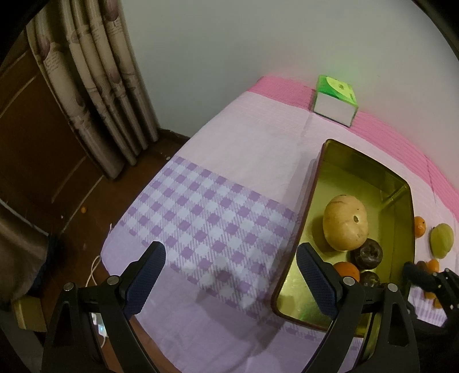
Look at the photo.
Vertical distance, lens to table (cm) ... 20.0
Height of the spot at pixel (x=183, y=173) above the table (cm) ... 0.0
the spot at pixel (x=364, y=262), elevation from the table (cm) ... 1.9
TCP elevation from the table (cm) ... 6.9
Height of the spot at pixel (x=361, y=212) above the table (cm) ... 4.6
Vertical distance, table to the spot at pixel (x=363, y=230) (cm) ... 4.5
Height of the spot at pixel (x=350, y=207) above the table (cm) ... 4.9
